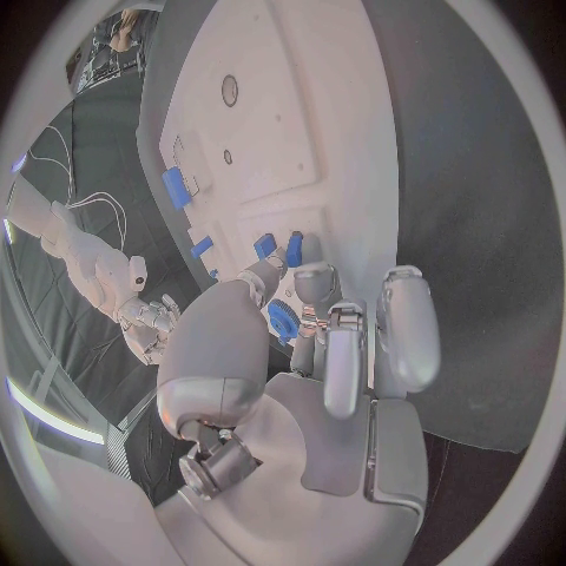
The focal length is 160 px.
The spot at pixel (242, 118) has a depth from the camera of 10 centimeters.
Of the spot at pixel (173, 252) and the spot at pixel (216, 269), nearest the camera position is the spot at pixel (216, 269).
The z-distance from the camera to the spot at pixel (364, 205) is 9 centimeters.
